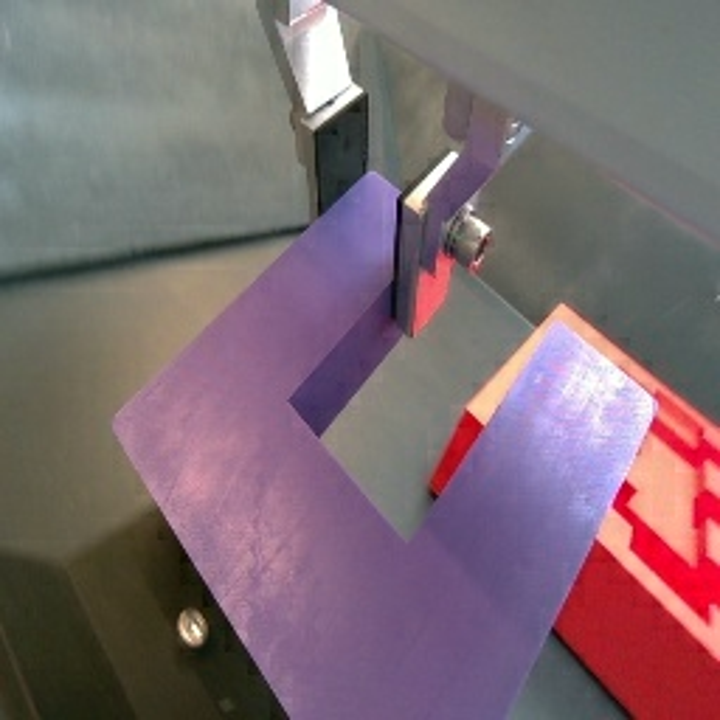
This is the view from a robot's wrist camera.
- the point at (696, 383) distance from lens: 43.2 centimeters
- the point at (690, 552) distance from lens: 25.7 centimeters
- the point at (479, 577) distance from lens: 13.4 centimeters
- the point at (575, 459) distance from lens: 15.0 centimeters
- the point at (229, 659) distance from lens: 16.6 centimeters
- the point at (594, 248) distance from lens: 46.9 centimeters
